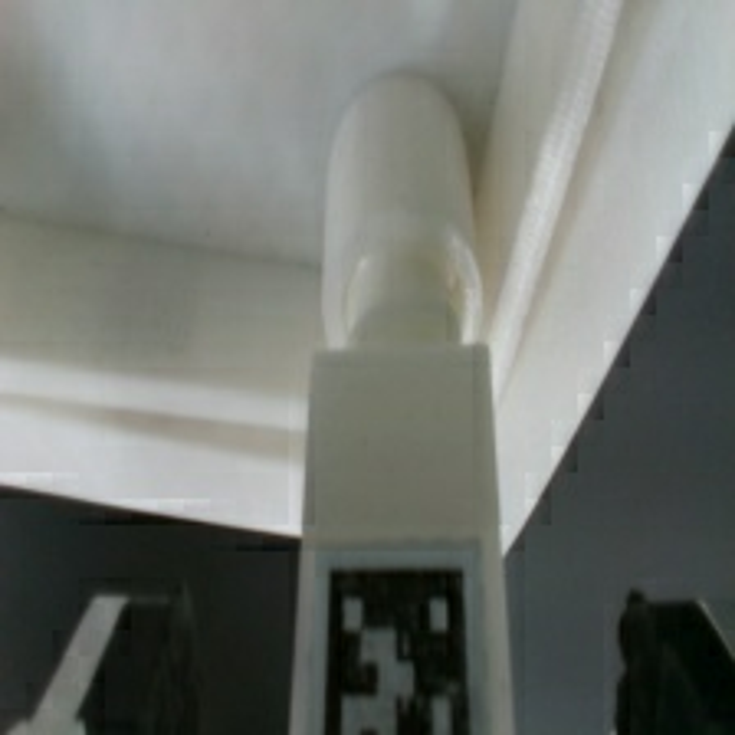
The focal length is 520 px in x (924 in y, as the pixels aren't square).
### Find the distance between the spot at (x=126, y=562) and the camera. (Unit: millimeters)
Roughly 207 millimeters.

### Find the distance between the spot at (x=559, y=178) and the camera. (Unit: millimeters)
Roughly 94 millimeters.

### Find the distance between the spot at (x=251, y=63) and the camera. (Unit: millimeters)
Roughly 112 millimeters.

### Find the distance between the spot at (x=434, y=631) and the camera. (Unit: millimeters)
Roughly 77 millimeters.

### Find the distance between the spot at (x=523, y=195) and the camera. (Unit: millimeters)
Roughly 99 millimeters.

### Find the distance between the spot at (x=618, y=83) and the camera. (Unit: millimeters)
Roughly 85 millimeters.

